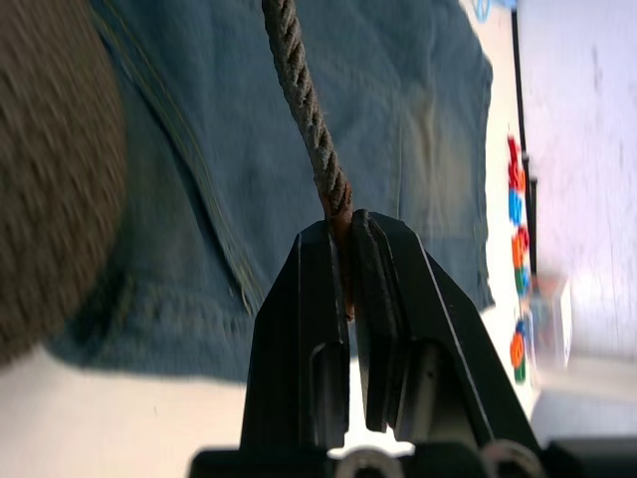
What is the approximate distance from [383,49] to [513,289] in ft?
1.367

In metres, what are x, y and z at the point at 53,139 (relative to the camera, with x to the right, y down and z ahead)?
(-0.071, -0.026, 0.104)

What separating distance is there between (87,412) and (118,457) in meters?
0.020

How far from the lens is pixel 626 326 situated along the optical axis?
588 millimetres

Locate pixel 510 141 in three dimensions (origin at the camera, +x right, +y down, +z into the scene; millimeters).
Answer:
(281, -138, 563)

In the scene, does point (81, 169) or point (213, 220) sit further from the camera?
point (213, 220)

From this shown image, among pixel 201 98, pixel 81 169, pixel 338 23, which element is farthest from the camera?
pixel 338 23

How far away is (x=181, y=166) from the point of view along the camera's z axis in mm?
140

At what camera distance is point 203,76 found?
0.148m

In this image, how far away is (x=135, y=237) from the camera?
126mm

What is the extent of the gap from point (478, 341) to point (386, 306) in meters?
0.015

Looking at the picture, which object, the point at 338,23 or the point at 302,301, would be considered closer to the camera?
the point at 302,301

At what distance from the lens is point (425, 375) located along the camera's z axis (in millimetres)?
61

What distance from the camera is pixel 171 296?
13.7cm

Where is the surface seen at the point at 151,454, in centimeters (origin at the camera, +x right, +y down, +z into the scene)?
(-5.6, 7.4, 13.1)

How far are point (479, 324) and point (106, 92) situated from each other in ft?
0.402

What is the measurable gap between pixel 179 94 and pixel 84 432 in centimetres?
11.4

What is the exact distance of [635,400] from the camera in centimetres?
54.5

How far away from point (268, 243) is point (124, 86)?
8.2 cm

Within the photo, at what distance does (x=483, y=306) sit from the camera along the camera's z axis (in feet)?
1.377

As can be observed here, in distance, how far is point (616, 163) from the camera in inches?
21.54

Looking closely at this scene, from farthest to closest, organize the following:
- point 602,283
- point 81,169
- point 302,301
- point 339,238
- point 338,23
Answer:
1. point 602,283
2. point 338,23
3. point 81,169
4. point 339,238
5. point 302,301

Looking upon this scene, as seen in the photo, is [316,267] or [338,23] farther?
[338,23]
